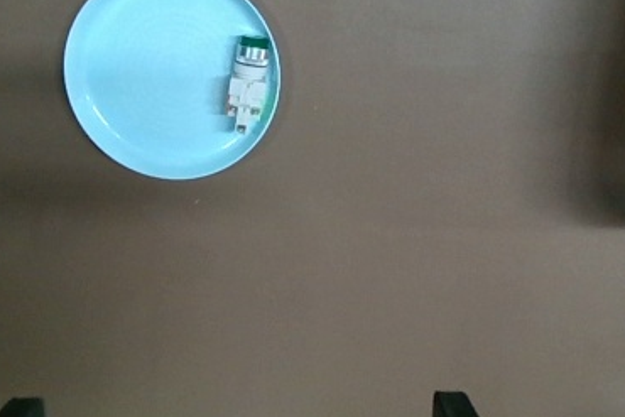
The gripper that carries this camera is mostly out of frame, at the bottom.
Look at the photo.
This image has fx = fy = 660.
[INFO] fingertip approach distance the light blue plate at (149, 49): 0.414 meters
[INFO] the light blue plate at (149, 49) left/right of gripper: left
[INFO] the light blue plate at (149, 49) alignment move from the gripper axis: 0.107 meters to the left and 0.124 meters up
